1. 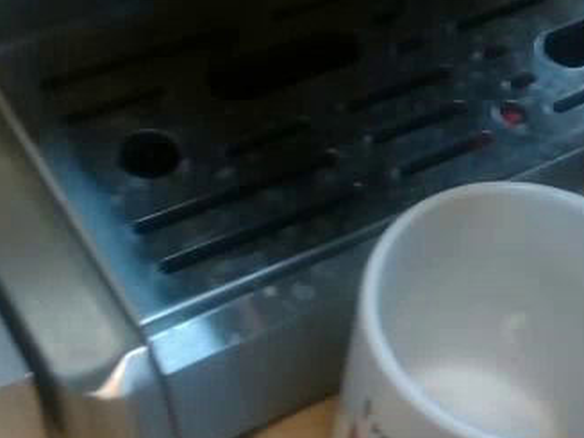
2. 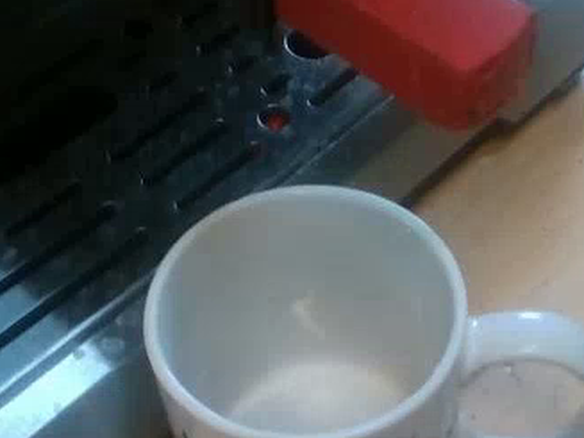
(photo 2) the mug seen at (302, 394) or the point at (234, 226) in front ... The point at (234, 226).
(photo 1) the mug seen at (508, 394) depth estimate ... 0.331 m.
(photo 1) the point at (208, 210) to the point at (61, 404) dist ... 0.067 m.
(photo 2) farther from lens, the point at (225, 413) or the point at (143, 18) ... The point at (143, 18).
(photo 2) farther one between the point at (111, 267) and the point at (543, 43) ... The point at (543, 43).
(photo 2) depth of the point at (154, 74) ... 0.385 m.
